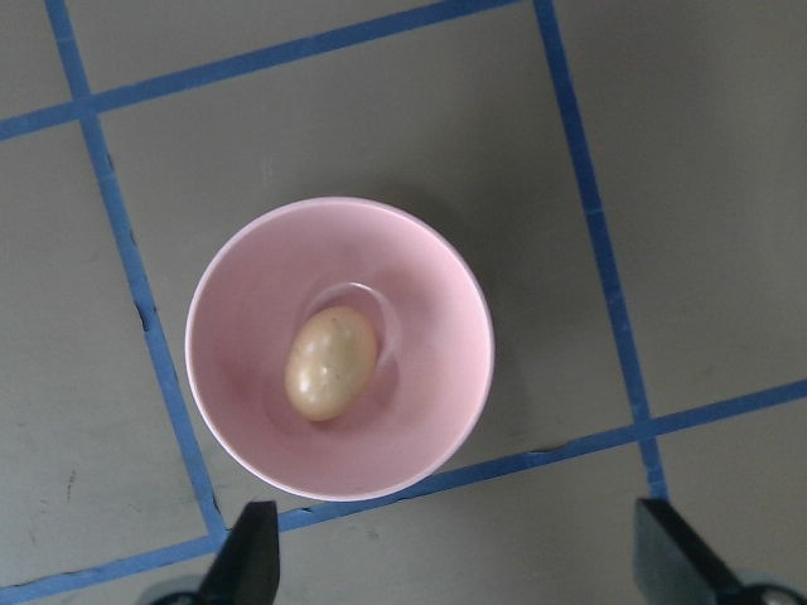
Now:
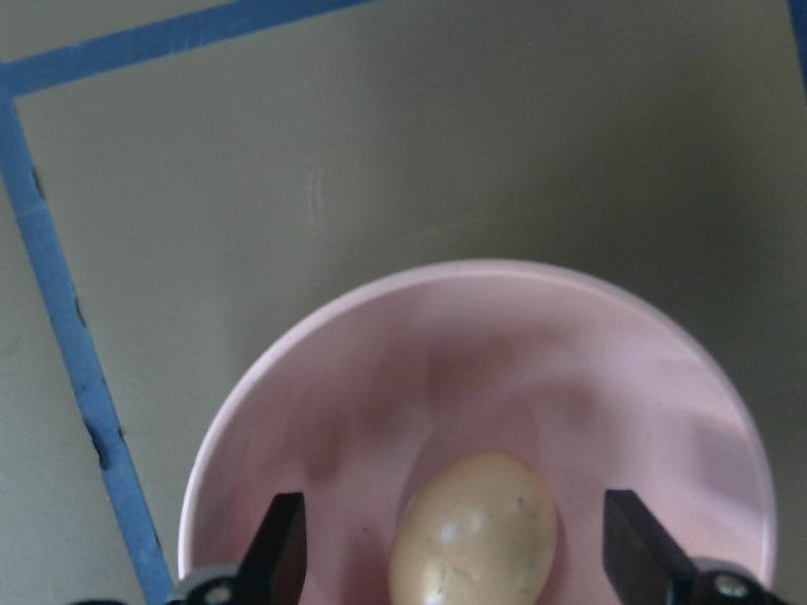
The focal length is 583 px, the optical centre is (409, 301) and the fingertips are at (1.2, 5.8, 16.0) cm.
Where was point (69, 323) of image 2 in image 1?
[127, 243]
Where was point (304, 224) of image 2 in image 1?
[263, 187]
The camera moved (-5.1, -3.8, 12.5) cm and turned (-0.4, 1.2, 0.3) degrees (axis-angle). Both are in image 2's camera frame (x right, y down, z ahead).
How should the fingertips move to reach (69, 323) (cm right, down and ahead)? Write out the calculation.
Match in image 1: (127, 243)
Lens distortion: small
With the camera's turn undone = (127, 243) rotated by (0.4, -1.2, -0.3) degrees = (111, 240)
Parallax in y = 240 − 323 = -83 px
Pixels from centre = 240 − 301 = -61 px
Depth = (focal length × move down − pixels from centre × move ahead) ÷ parallax = (583 × (-3.8) − (-61) × 12.5) ÷ (-83) = (-2215.4 − (-762.5)) ÷ (-83) = -1452.9 ÷ (-83) = 17.5 cm
Right of the camera = (x − centre x) × depth ÷ focal length = (69 − 409) × 17.5 ÷ 583 = -10.2 cm
Down from the camera = (y − centre y) × depth ÷ focal length = (323 − 301) × 17.5 ÷ 583 = 0.7 cm
Offset = (right, down, depth) − fingertips = (-10.2, 0.7, 17.5) − (1.2, 5.8, 16.0) = (-11.4, -5.1, 1.5) cm
Between the fingers? no
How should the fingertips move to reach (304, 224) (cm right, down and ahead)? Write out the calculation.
Match in image 1: (263, 187)
Lens distortion: small
With the camera's turn undone = (263, 187) rotated by (0.4, -1.2, -0.3) degrees = (249, 183)
Parallax in x = 249 − 304 = -55 px
Pixels from centre = 249 − 409 = -160 px
Depth = (focal length × move right − pixels from centre × move ahead) ÷ parallax = (583 × (-5.1) − (-160) × 12.5) ÷ (-55) = (-2973.3 − (-2000)) ÷ (-55) = -973.3 ÷ (-55) = 17.7 cm
Right of the camera = (x − centre x) × depth ÷ focal length = (304 − 409) × 17.7 ÷ 583 = -3.2 cm
Down from the camera = (y − centre y) × depth ÷ focal length = (224 − 301) × 17.7 ÷ 583 = -2.3 cm
Offset = (right, down, depth) − fingertips = (-3.2, -2.3, 17.7) − (1.2, 5.8, 16.0) = (-4.4, -8.1, 1.7) cm
Between the fingers? no
